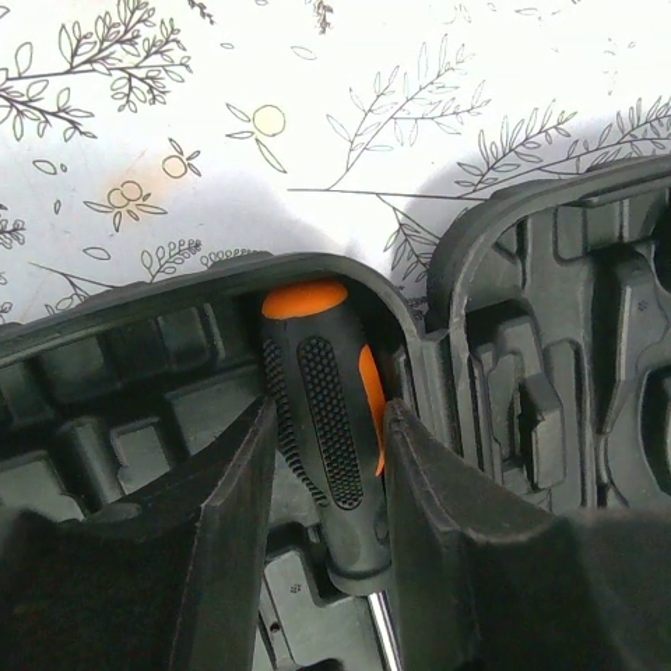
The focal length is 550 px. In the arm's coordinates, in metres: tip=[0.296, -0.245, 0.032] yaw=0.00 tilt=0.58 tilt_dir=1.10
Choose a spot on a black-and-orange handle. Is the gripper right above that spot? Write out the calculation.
Black-and-orange handle: pixel (325, 385)
Where the gripper would land: (327, 410)
Offset right in the picture ≈ -0.002 m
Offset up in the picture ≈ 0.009 m
Picture right, in the arm's axes = (cos(yaw), sin(yaw)) = (cos(0.00), sin(0.00)) = (1.000, 0.000)
Picture up, in the arm's axes = (-sin(yaw), cos(yaw)) = (0.000, 1.000)
Move = offset right * picture right + offset up * picture up = -0.002 * (1.000, 0.000) + 0.009 * (0.000, 1.000) = (-0.002, 0.009) m
Goal = tip + move = (0.296, -0.245) + (-0.002, 0.009) = (0.294, -0.236) m
Length of the move = sqrt((-0.002)^2 + 0.009^2) = 0.009 m
Lined up (within 0.02 m)? 0.009 < 0.02, so yes
